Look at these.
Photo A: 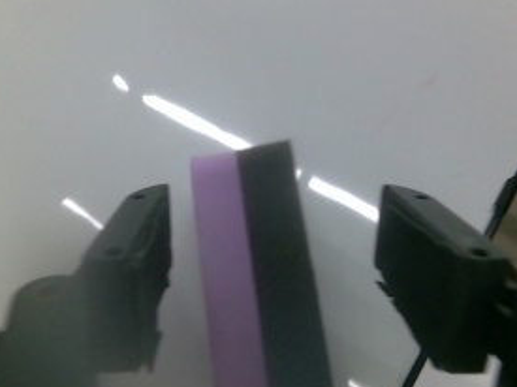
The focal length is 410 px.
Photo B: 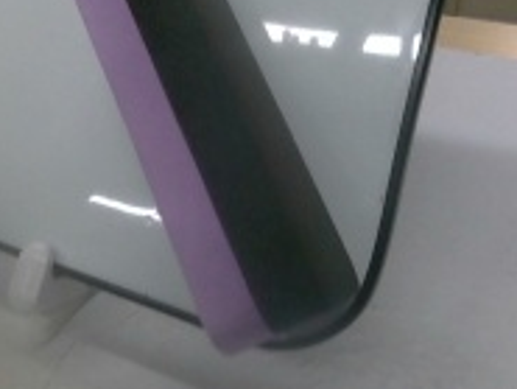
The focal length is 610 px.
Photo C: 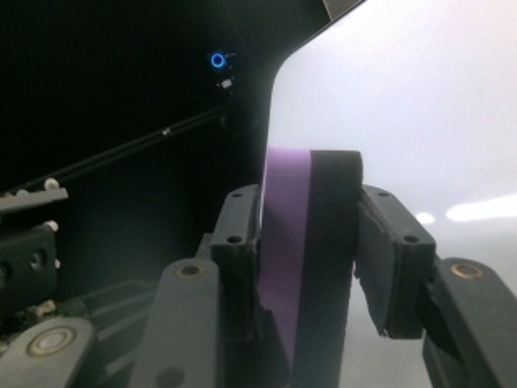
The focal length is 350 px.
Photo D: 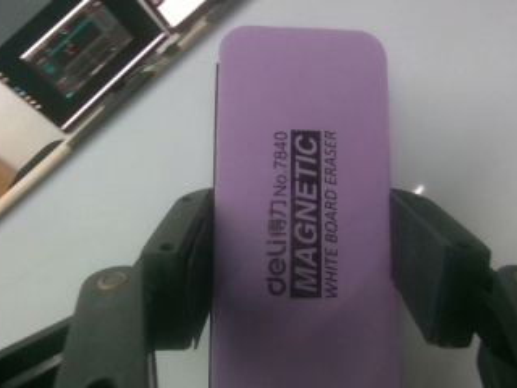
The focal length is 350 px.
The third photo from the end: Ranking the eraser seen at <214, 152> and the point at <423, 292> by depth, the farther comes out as the point at <423, 292>.
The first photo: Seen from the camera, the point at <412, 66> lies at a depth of 0.163 meters.
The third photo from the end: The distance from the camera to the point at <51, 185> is 0.201 meters.
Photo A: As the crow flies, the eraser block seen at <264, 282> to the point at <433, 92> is 0.107 meters.
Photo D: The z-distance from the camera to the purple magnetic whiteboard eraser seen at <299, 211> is 0.087 meters.
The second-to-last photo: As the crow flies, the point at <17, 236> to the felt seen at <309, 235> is 0.133 meters.
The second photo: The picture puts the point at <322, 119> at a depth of 0.175 meters.
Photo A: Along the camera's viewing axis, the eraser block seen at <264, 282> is 0.101 meters out.
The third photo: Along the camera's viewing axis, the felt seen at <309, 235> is 0.094 meters out.
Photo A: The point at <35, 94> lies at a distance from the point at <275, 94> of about 0.102 meters.
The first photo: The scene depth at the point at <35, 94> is 0.168 meters.
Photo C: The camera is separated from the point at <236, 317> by 0.077 meters.
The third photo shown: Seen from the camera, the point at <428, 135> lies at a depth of 0.201 meters.
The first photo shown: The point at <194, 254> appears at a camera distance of 0.148 meters.
